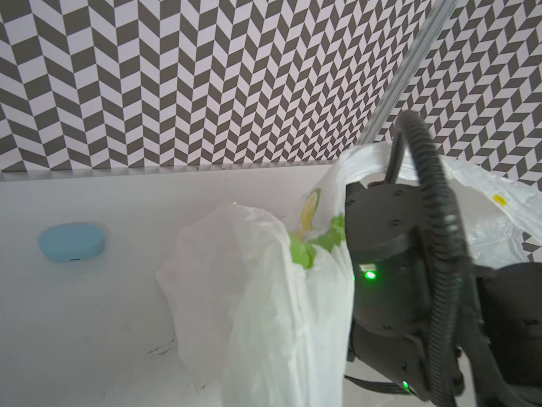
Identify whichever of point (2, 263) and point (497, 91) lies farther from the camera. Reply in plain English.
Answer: Point (497, 91) lies farther out.
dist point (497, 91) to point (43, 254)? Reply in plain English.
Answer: roughly 81.0 centimeters
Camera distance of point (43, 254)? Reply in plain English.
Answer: 33.1 centimeters.
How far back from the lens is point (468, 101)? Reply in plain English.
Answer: Close to 54.0 centimeters.
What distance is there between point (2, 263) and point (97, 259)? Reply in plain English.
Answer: Around 8.4 centimeters, point to point.
